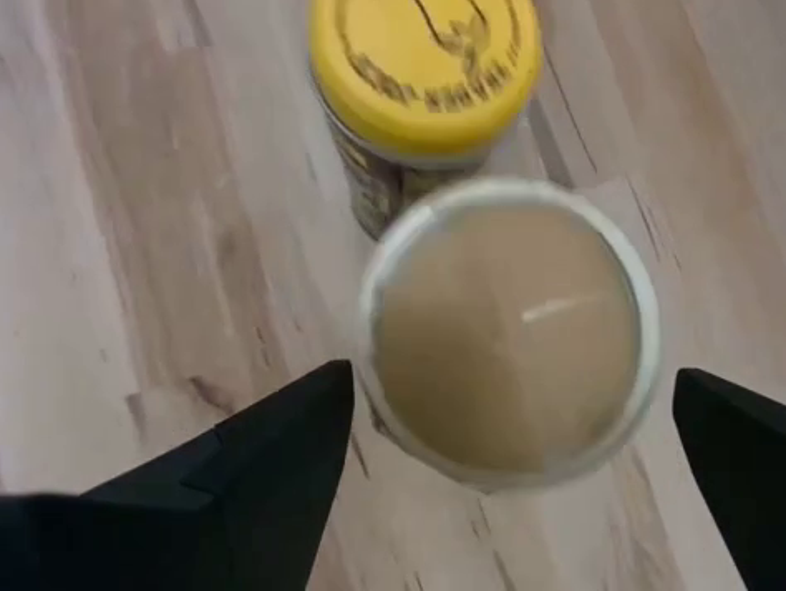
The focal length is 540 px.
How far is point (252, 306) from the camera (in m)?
0.203
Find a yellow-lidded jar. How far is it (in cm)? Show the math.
Location: (425, 58)
Edges: (329, 115), (516, 115)
Size in the image = 516 - 329 = 187 px
Physical size ≈ 3.9 cm
Depth = focal length × physical size / size in the image = 540 × 3.9 / 187 = 11.3 cm
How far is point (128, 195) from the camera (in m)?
0.203
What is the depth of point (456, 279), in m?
0.099
